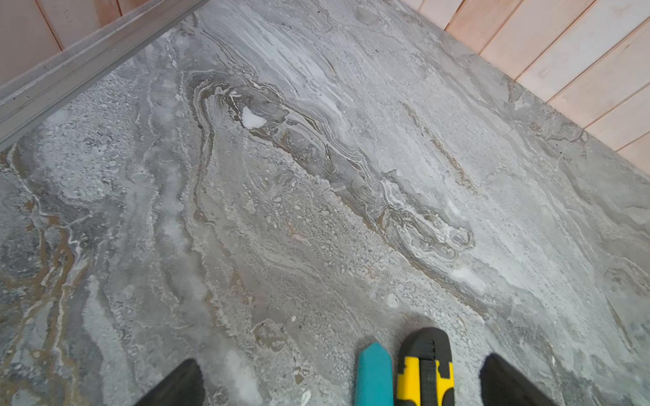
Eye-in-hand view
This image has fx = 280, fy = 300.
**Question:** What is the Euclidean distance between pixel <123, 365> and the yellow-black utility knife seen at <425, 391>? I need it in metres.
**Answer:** 0.179 metres

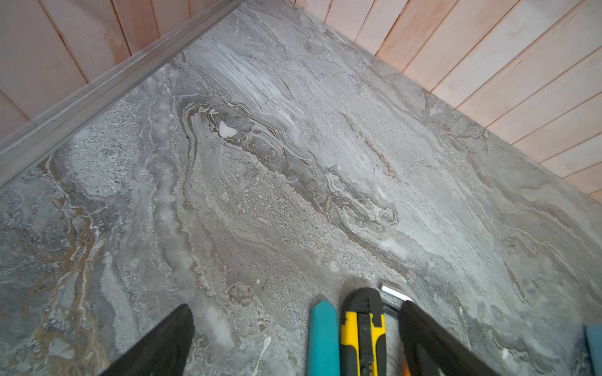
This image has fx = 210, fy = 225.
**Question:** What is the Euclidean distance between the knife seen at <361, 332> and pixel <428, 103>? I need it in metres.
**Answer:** 0.393 metres

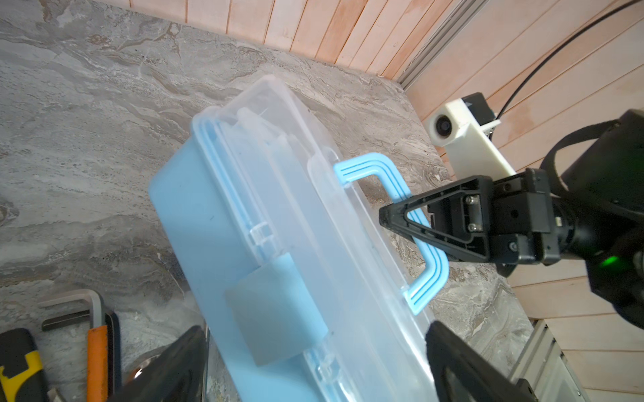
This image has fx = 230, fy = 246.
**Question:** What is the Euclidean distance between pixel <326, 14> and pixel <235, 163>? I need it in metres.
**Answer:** 0.525 metres

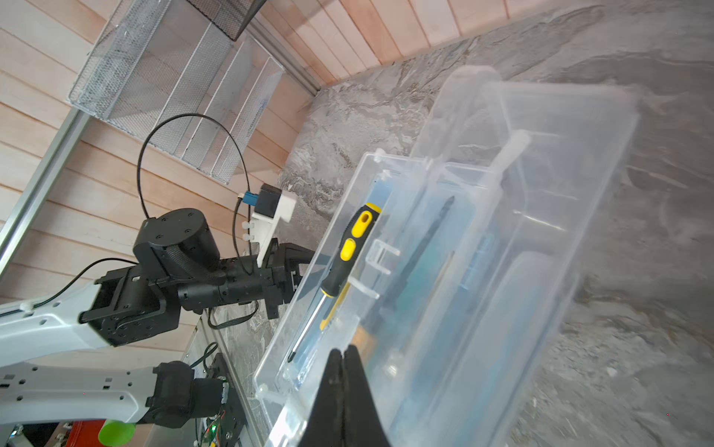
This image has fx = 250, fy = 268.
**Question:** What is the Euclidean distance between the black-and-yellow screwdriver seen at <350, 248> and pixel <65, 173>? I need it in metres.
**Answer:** 0.696 metres

